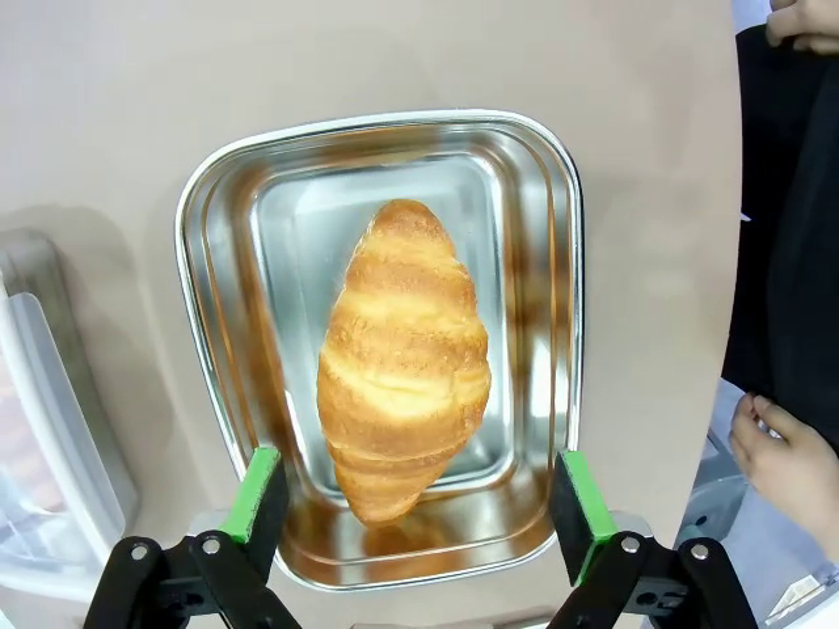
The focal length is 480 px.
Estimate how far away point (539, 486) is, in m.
0.201
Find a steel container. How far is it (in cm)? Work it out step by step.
Position in the image: (538, 262)
Edges: (202, 370), (582, 330)
Span in the image = √((582 - 202)² + (370 - 330)²) = 382 px
Physical span ≈ 12.7 cm
Depth = focal length × physical span / span in the image = 480 × 12.7 / 382 = 16.0 cm
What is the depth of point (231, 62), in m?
0.161
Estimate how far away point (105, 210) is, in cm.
17.3
